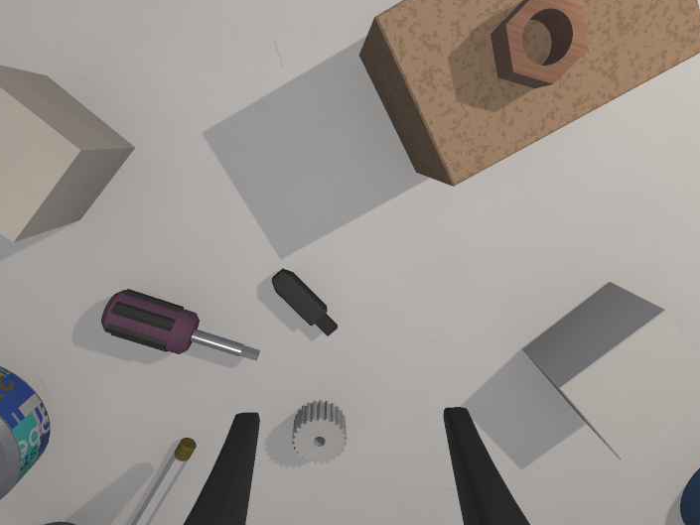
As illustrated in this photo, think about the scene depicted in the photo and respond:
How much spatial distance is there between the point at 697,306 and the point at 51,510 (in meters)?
0.443

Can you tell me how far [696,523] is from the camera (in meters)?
0.300

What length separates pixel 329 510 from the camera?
297 mm

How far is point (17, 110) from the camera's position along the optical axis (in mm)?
166

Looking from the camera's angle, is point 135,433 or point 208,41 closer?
point 208,41

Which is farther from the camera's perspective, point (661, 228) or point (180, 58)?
point (661, 228)

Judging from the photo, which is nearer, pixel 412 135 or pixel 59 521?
pixel 412 135

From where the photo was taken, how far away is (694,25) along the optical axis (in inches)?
6.00

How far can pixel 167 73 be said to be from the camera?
21.2cm

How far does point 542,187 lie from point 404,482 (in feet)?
0.707

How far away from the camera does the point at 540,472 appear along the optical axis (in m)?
0.298

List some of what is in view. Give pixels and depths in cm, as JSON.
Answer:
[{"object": "nut", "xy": [560, 29], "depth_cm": 14.4}, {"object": "pencil", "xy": [164, 483], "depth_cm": 27.0}, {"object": "screwdriver", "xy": [162, 326], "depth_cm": 22.4}, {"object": "plug", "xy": [303, 301], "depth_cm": 23.8}, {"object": "gear", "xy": [319, 432], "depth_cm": 25.6}, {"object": "block", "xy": [46, 155], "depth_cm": 17.2}]

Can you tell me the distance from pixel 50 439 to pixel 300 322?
0.178 meters

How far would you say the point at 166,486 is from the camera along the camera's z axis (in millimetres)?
271

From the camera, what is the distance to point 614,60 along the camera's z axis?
15.4cm

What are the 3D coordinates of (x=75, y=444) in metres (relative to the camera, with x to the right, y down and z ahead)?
(-0.175, 0.116, 0.270)

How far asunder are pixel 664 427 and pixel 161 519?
32.2cm

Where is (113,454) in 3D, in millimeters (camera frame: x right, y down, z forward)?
(-153, 124, 274)
